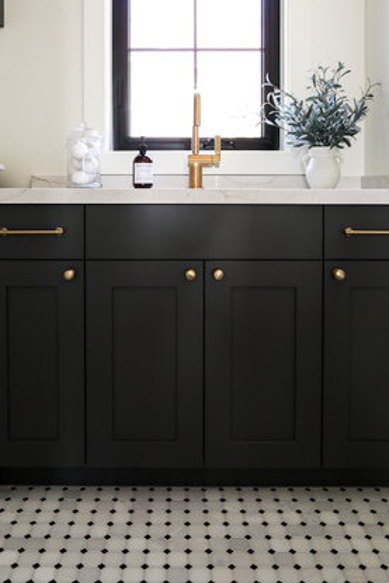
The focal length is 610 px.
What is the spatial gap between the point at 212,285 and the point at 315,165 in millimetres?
574

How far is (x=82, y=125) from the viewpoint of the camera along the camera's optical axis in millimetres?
1988

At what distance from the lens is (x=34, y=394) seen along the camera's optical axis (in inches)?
67.3

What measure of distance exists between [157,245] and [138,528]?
721 millimetres

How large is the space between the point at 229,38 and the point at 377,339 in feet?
4.19

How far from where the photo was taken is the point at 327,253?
167 centimetres

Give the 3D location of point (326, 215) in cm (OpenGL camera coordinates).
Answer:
(36, 21, -166)

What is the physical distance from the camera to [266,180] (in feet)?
7.18

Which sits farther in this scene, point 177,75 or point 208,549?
point 177,75

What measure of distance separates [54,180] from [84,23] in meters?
0.58

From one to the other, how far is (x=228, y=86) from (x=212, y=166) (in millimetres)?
439

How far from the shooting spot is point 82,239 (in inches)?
65.1

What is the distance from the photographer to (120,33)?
2.22m

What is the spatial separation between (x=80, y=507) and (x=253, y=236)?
0.87m

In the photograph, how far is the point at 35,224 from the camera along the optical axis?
1645mm

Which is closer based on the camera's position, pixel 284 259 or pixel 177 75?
pixel 284 259

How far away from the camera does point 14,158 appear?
2.15 metres

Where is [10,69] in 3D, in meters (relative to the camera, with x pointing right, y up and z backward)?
(-0.67, 0.81, -2.11)

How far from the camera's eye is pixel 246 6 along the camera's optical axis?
2223mm

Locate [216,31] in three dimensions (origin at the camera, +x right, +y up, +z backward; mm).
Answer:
(88, 1004, -2238)
